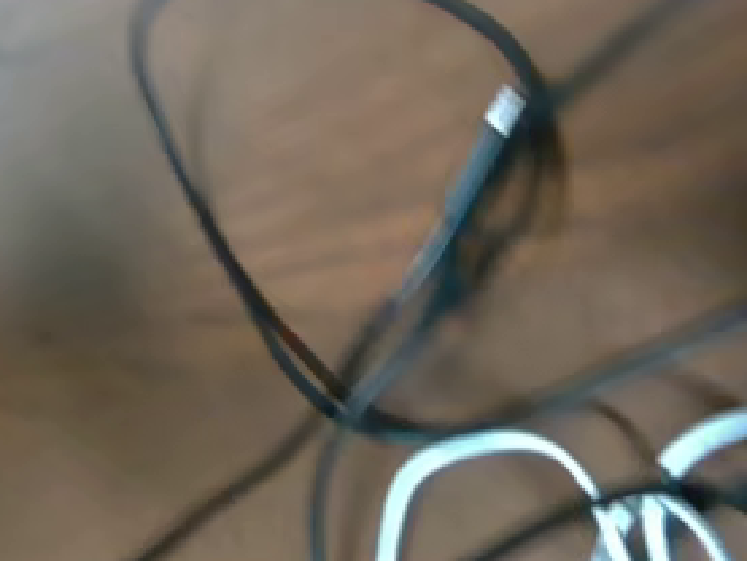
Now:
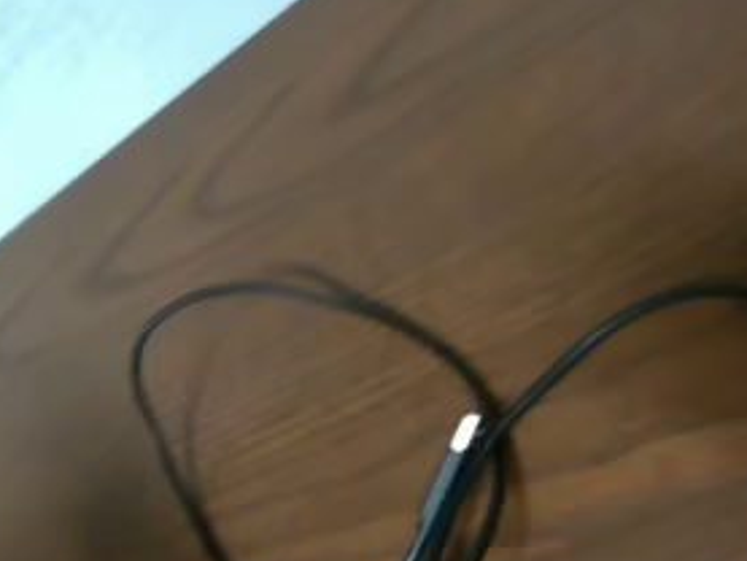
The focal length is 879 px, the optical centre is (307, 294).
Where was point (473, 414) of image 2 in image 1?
[513, 95]
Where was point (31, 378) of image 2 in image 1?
[31, 76]
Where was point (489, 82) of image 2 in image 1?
out of view
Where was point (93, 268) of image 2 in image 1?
out of view
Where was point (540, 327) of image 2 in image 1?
out of view
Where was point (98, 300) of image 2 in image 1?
out of view
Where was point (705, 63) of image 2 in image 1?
out of view
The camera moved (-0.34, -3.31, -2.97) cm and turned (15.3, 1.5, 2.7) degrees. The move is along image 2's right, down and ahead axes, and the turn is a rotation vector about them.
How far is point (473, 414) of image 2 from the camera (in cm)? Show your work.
Match in image 1: (513, 95)
Lens distortion: small
With the camera's turn undone = (513, 95) rotated by (-15.3, -1.5, -2.7) degrees = (480, 325)
Shift in y = 325 - 414 = -89 px
Pixels from centre = 325 - 294 = 31 px
Depth = (focal length * move down - pixels from centre * move ahead) / shift = (879 * (-3.31) - 31 * (-2.97)) / (-89) = (-2909.49 - (-92.07)) / (-89) = -2817.42 / (-89) = 31.7 cm
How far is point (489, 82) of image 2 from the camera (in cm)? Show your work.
Match in image 1: out of view, so can't triangulate
Depth by eye ≈ 37.8 cm
